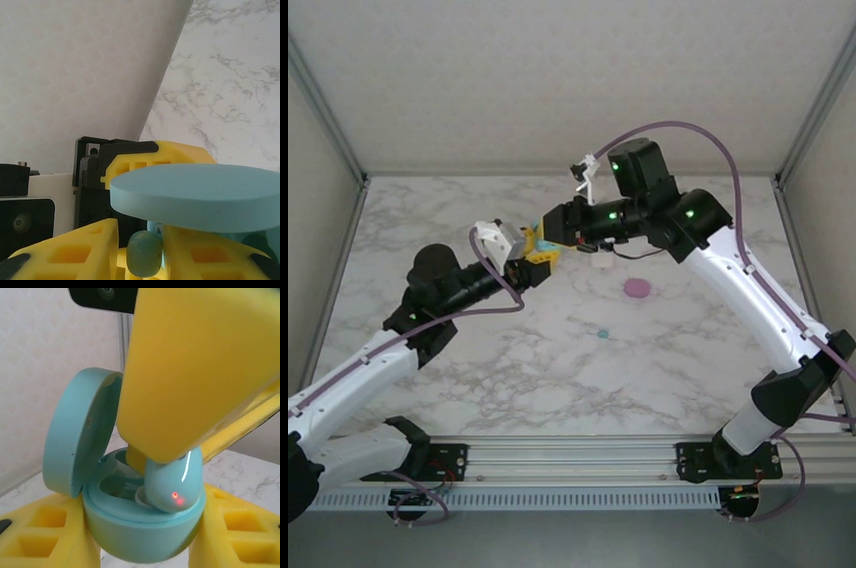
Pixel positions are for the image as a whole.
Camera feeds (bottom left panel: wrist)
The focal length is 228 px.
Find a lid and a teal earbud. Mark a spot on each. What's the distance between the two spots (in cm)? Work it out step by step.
Lid: pixel (76, 434), depth ~ 5.2 cm
Teal earbud: pixel (172, 483), depth ~ 5.3 cm
Difference across the image ~ 2.5 cm
Depth difference = 5.3 - 5.2 = 0.1 cm
Distance = sqrt(difference across the image**2 + depth difference**2) = sqrt(2.5**2 + 0.1**2) = 2.5 cm
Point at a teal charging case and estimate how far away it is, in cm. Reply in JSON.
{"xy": [132, 535], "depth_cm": 5.7}
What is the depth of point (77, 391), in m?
0.055
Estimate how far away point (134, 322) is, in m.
0.044
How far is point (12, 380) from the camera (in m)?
0.523
